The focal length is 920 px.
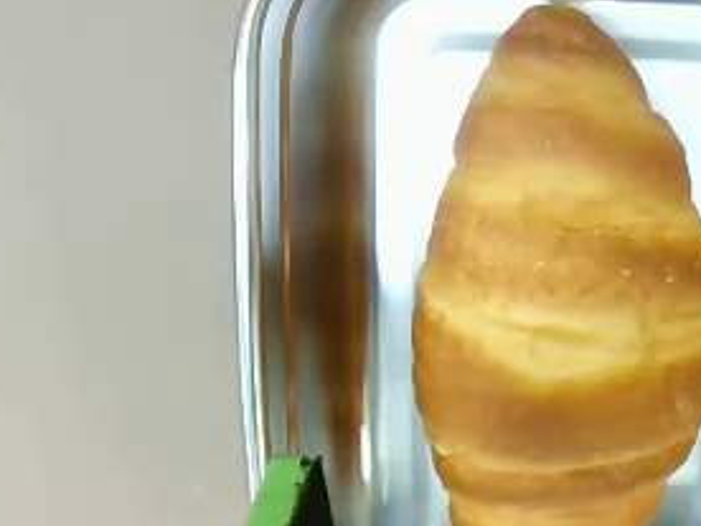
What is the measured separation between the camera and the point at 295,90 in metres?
0.182

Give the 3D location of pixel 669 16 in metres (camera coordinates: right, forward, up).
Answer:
(0.071, 0.192, 0.056)

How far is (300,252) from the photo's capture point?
0.193 m

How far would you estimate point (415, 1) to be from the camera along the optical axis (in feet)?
0.673

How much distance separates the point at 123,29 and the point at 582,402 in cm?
14.8

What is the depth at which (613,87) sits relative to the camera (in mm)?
179

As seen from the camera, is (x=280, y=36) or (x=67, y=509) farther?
(x=67, y=509)

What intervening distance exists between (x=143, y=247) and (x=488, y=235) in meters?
0.106

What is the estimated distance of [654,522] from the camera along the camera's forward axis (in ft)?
0.736

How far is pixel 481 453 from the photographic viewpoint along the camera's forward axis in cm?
18.8

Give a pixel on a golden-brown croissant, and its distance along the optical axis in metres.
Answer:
[565,306], 0.175 metres

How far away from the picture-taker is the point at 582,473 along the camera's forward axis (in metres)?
0.185

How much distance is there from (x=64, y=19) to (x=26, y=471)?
137 mm

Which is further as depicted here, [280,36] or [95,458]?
[95,458]

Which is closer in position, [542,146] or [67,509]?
[542,146]

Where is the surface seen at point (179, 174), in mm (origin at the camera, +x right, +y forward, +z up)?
(-45, 237, 23)

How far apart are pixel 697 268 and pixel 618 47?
5.1 centimetres

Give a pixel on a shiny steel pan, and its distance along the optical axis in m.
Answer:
[311,77], 0.188 m

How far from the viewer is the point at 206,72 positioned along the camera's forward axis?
228 millimetres
